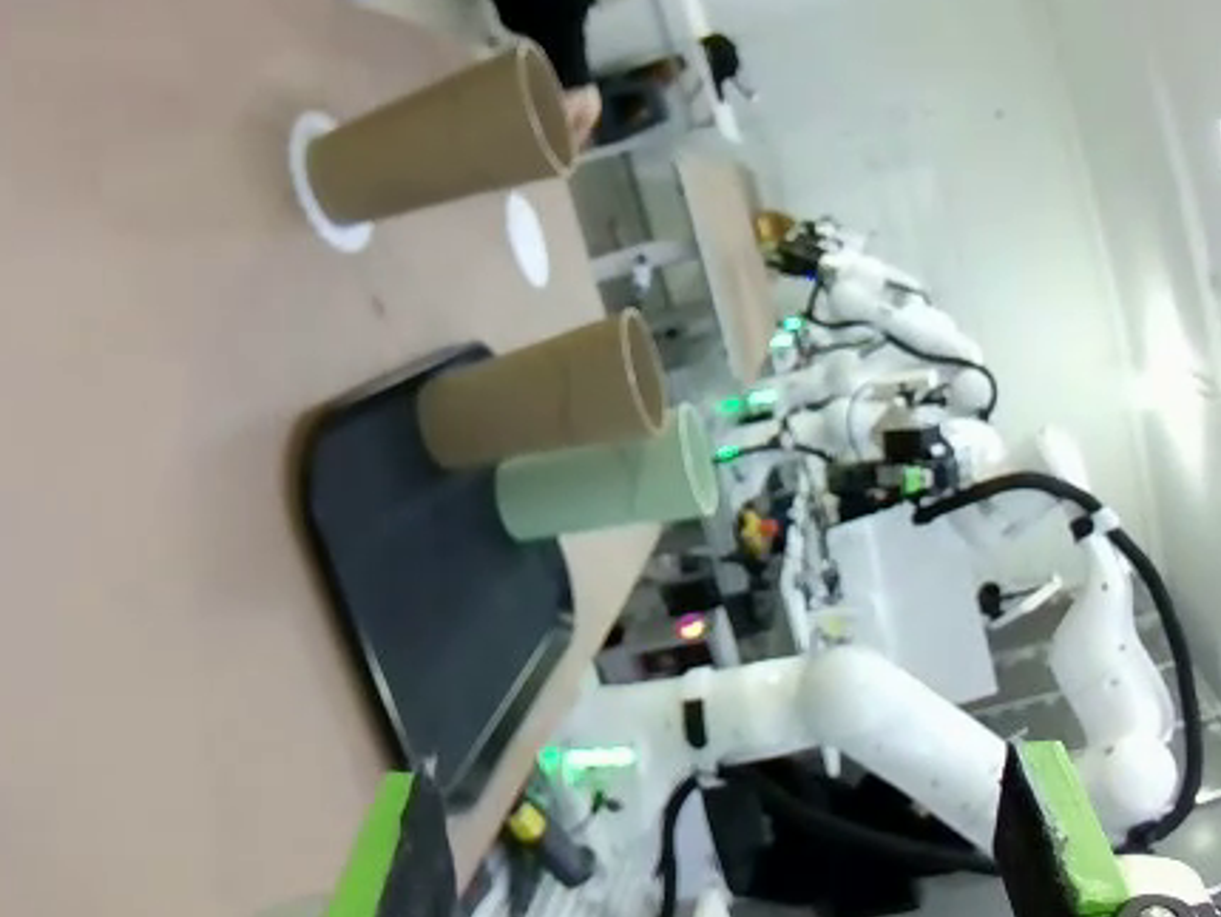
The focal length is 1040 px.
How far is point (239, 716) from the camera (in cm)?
45.3
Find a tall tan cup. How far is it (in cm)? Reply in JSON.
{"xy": [481, 132], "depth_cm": 59.1}
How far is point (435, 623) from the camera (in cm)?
66.2
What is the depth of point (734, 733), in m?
1.11
